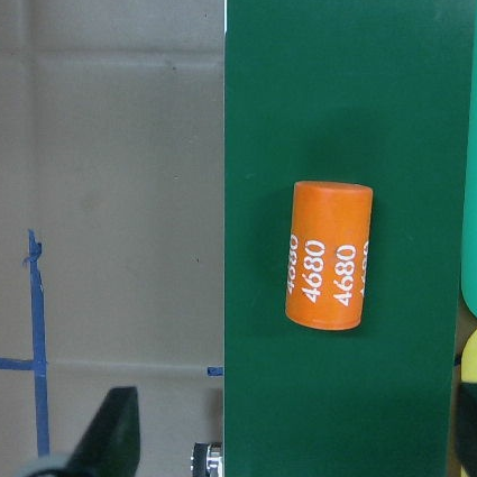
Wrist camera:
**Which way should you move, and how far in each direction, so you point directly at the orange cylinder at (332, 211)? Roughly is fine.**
right by 1 inch, up by 2 inches

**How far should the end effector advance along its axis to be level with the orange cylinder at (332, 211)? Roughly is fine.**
around 5 inches

